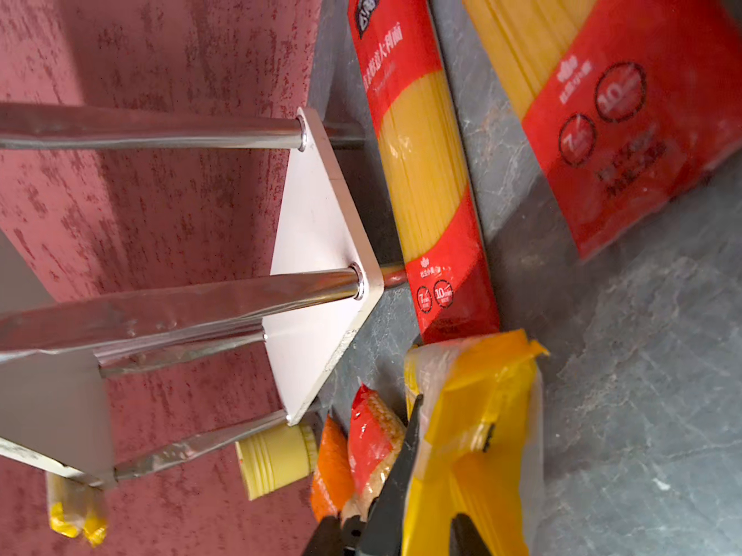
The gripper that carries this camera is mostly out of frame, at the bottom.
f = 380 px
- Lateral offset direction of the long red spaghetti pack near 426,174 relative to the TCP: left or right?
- Right.
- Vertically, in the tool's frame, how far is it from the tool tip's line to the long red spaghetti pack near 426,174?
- 2.2 inches up.
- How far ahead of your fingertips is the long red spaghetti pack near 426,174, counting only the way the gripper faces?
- 9.2 inches.
